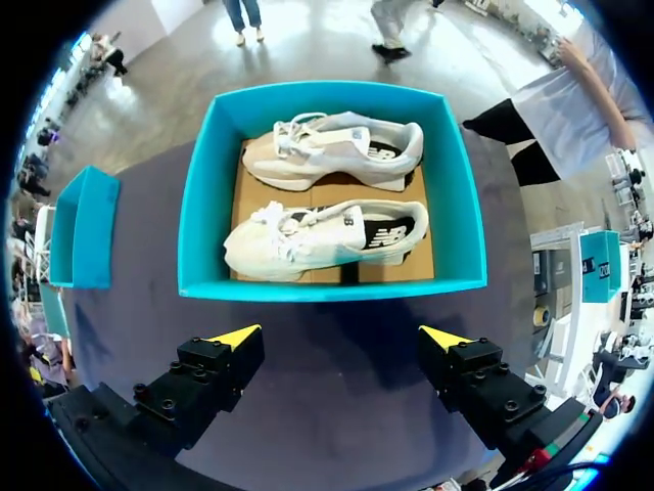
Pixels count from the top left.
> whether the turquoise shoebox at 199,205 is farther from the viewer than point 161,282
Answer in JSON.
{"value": false}
